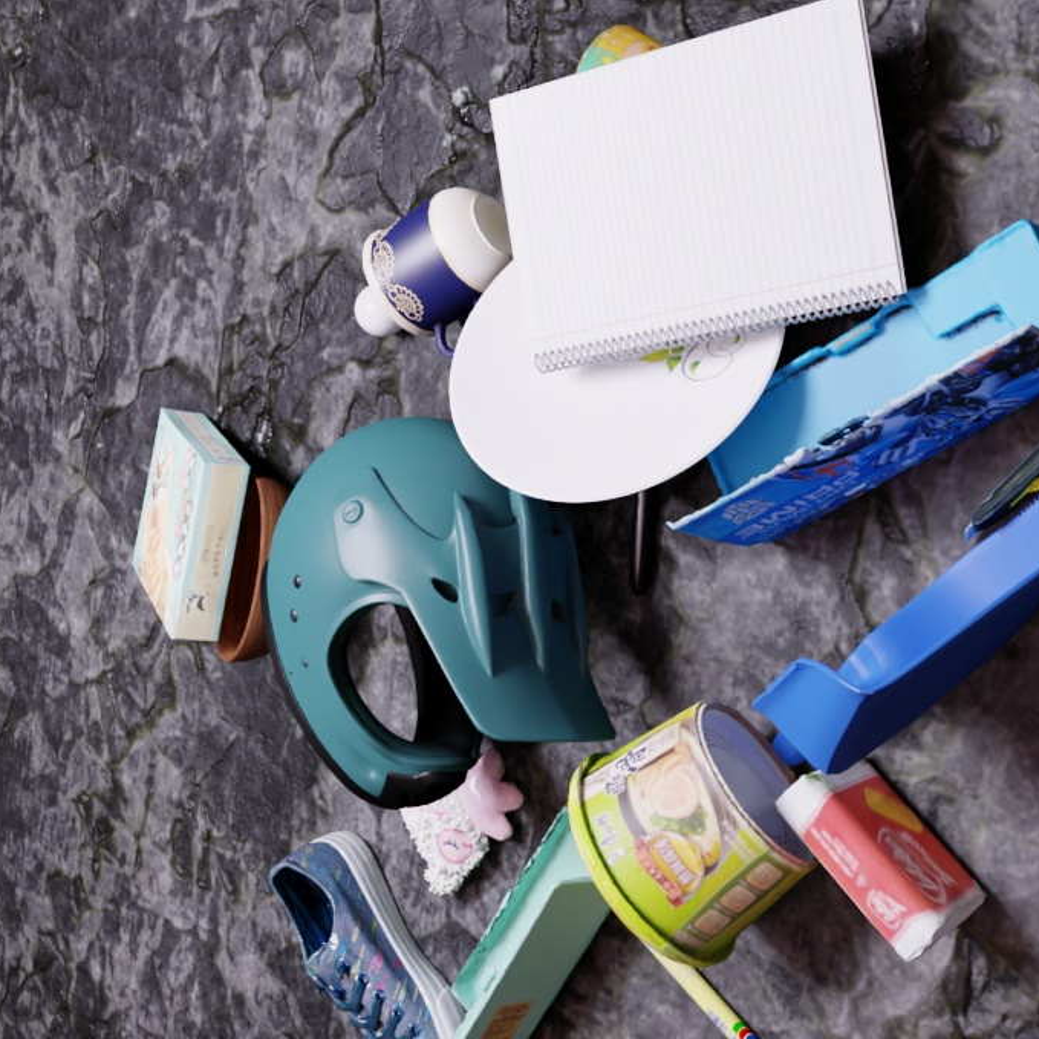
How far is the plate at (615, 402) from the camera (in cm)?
90.6
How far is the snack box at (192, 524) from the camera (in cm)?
114.0
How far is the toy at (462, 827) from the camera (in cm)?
102.4
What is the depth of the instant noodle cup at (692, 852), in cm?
84.6
